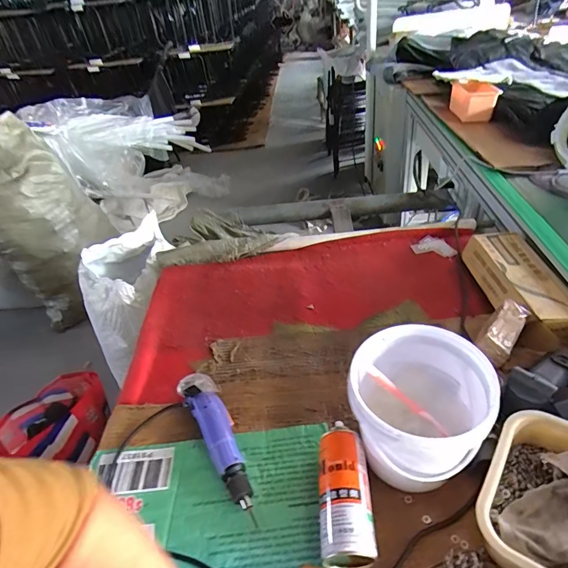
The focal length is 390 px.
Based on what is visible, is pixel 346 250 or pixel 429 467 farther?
pixel 346 250

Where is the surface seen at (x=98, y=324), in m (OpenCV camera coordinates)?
(-0.495, 0.111, 1.064)

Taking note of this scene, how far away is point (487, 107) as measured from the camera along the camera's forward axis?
1383mm

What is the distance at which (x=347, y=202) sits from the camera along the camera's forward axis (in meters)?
1.239

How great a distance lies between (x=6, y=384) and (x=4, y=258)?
743 mm

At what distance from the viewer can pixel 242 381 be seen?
2.366 ft

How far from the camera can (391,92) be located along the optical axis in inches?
80.52

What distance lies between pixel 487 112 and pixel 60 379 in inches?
69.11

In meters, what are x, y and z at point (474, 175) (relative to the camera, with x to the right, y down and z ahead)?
(0.594, -0.338, 1.189)

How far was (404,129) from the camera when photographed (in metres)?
2.196

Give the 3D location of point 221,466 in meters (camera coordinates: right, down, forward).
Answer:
(-0.092, 0.269, 0.564)

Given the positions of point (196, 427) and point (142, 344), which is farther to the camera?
point (142, 344)

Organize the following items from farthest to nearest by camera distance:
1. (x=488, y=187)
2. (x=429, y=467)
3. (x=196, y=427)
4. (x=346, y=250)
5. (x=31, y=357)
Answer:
1. (x=31, y=357)
2. (x=488, y=187)
3. (x=346, y=250)
4. (x=196, y=427)
5. (x=429, y=467)

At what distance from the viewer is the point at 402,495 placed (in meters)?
0.531

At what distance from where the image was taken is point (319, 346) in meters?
0.773

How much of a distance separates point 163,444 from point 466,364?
0.493 m

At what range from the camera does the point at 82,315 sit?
2053 millimetres

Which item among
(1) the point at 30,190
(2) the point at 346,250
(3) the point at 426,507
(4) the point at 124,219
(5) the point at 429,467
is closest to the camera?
(5) the point at 429,467

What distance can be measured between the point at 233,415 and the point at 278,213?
2.440ft

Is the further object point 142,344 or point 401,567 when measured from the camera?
point 142,344

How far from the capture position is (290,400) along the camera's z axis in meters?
0.680

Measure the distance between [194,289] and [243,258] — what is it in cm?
15.6

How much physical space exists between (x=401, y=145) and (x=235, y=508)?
7.279ft
